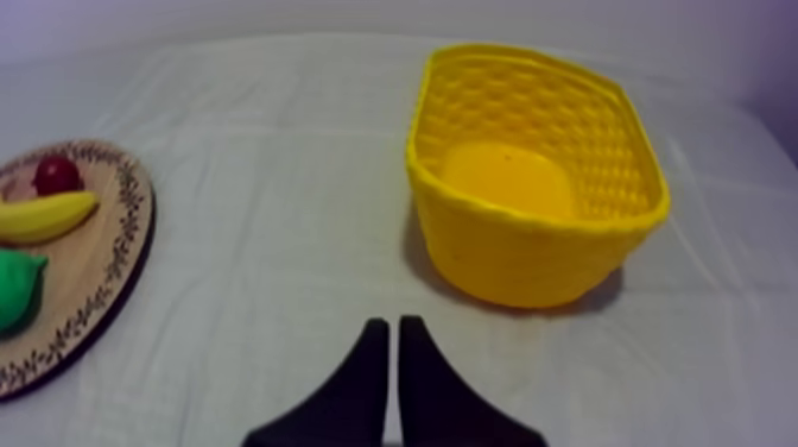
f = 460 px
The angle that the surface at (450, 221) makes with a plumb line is 11 degrees.
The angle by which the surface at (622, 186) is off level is 77 degrees.
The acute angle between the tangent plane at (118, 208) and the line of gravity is 80 degrees.
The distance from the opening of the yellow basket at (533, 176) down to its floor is 101 mm.
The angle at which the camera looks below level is 47 degrees.
